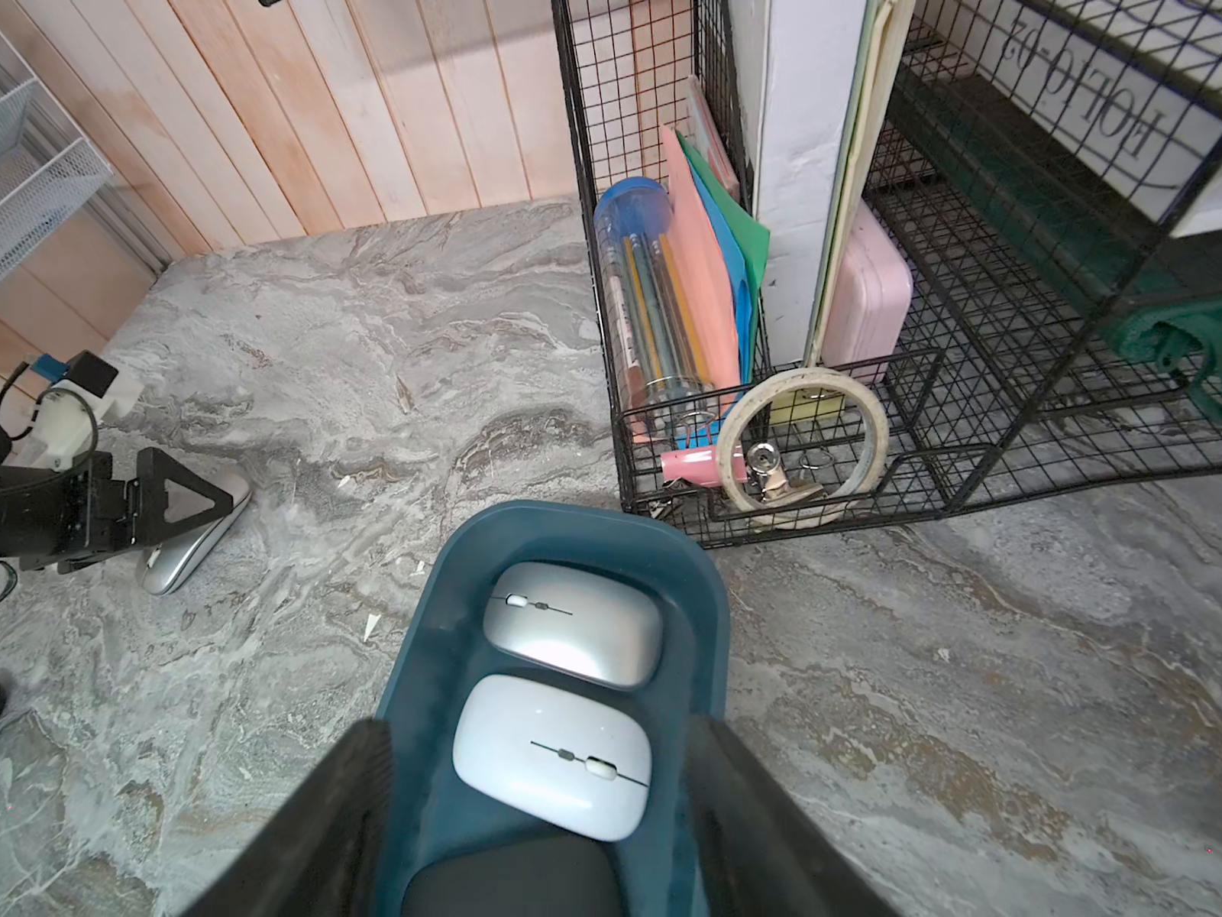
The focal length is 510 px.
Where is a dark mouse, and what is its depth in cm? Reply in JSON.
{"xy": [513, 881], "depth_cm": 24.9}
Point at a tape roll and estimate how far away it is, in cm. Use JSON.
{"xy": [806, 444], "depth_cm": 34.7}
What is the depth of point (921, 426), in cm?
33.5
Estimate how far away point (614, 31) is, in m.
0.495
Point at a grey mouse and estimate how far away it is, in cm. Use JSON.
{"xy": [572, 628], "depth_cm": 30.0}
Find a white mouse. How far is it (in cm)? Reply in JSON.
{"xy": [552, 753], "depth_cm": 26.8}
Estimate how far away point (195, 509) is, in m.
0.388
